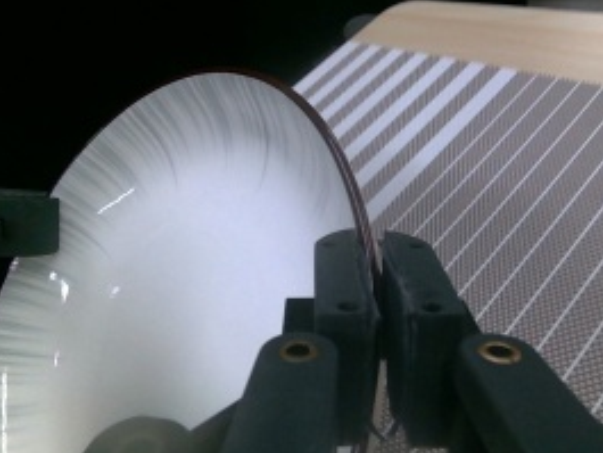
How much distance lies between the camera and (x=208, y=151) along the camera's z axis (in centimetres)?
18.4

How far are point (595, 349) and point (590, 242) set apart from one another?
0.049 m

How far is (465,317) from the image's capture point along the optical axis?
75 mm

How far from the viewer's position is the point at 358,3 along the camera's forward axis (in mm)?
1487

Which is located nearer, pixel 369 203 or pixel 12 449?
pixel 12 449

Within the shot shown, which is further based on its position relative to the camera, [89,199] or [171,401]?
[89,199]

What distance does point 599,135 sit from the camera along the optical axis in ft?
0.767

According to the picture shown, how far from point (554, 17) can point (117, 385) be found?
33.0cm

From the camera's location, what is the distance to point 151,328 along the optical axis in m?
0.190

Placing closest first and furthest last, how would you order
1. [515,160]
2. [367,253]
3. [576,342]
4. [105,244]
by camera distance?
[367,253] < [576,342] < [105,244] < [515,160]

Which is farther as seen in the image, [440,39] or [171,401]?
[440,39]

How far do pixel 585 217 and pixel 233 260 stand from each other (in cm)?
15.1

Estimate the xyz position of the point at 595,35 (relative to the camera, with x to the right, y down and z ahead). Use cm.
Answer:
(17.4, -11.4, 28.7)

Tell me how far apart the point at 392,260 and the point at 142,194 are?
133mm

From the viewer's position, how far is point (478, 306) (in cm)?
19.8

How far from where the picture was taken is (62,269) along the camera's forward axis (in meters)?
0.203

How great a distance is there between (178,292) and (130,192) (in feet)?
0.151

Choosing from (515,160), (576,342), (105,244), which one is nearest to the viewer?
(576,342)

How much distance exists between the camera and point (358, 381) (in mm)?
76

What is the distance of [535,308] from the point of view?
0.618ft

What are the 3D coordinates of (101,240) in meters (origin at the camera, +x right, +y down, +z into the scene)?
(-0.081, 0.006, 0.204)

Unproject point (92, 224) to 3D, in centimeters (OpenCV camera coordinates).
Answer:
(-8.5, -0.1, 20.5)

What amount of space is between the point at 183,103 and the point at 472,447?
0.156m
